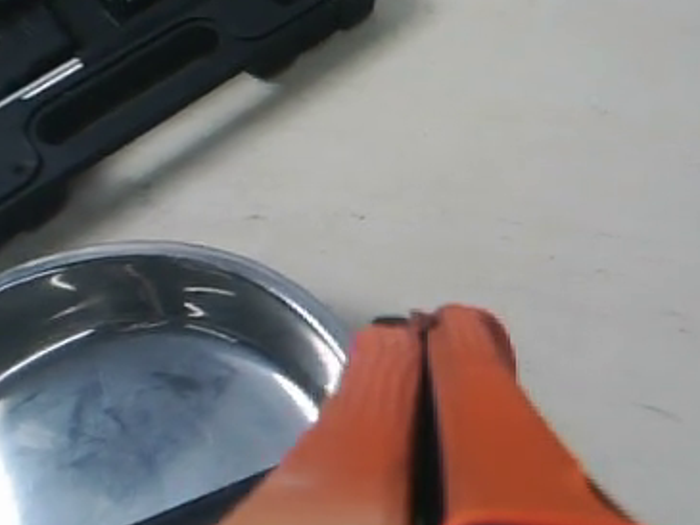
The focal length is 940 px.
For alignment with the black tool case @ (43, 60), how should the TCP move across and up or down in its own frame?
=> left by 7 inches, down by 2 inches
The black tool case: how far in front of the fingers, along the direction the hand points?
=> 14 inches
